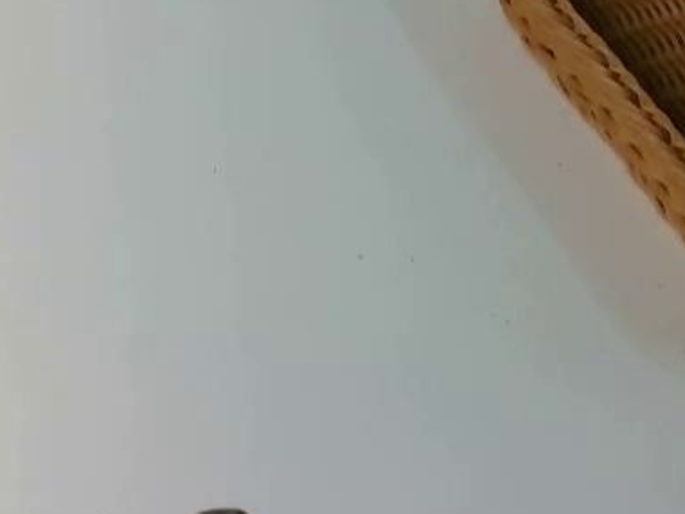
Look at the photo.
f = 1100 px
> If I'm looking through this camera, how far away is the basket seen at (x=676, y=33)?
approx. 572 millimetres
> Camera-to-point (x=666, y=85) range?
approx. 548 millimetres
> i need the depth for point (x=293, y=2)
approx. 606 millimetres
